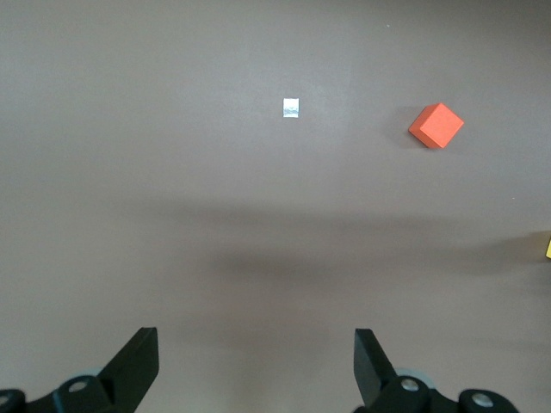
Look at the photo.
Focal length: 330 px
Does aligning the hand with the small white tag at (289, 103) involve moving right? Yep
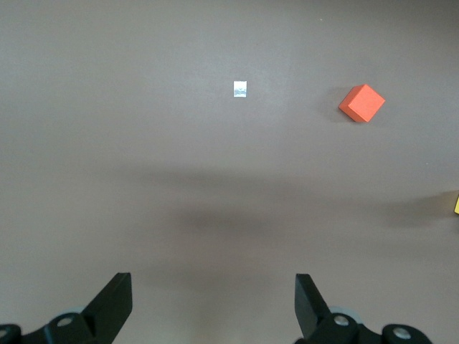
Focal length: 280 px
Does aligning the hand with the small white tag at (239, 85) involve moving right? Yep
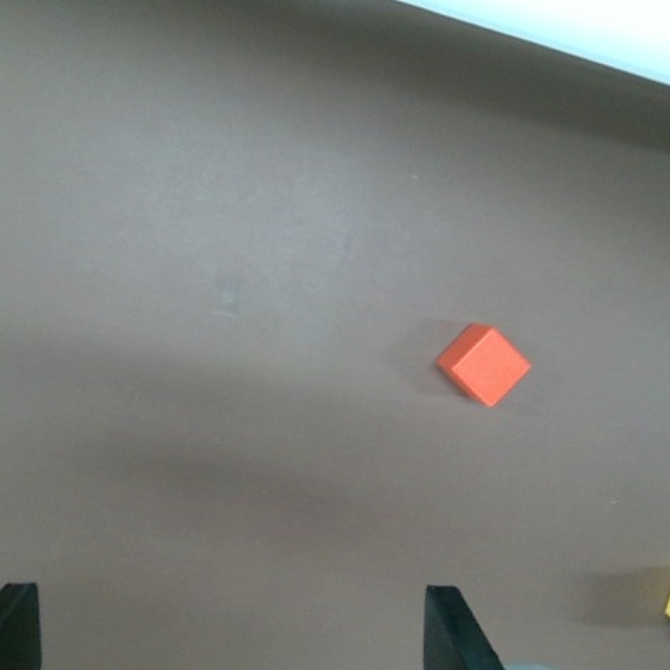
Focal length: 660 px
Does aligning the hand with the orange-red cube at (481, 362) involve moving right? Yep
